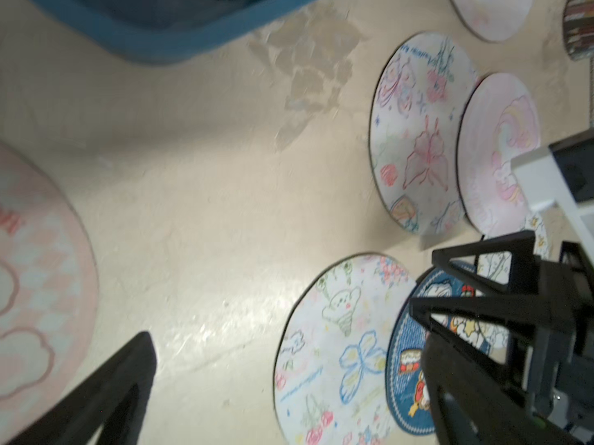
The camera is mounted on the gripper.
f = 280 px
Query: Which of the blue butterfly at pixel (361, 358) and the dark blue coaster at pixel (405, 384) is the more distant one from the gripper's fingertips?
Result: the dark blue coaster
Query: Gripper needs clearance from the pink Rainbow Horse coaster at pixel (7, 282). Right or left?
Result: right
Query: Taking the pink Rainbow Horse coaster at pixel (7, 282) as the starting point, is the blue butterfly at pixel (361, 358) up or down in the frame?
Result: down
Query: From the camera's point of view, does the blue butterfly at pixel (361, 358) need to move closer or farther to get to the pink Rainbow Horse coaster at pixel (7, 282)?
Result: closer
